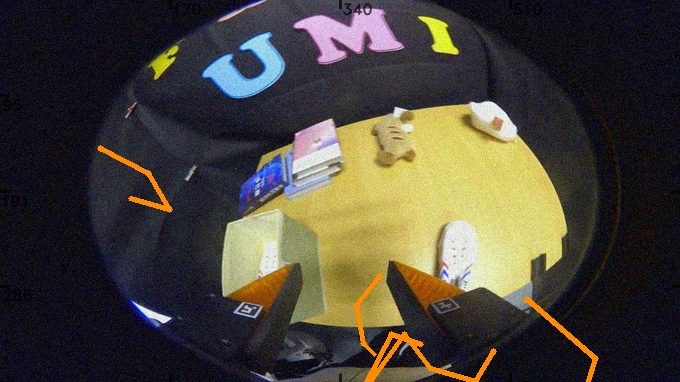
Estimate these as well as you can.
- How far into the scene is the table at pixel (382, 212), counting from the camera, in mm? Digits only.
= 450
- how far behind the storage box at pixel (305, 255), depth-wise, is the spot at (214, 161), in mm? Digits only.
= 460
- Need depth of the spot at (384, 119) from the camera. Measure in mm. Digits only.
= 576
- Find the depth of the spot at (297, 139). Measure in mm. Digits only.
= 620
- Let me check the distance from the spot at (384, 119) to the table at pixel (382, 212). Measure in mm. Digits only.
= 400
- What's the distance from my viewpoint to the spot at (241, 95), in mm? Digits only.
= 519
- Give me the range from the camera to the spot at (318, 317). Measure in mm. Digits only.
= 349
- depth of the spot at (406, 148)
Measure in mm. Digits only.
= 471
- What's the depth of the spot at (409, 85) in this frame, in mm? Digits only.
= 554
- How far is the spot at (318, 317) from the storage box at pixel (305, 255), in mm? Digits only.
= 208
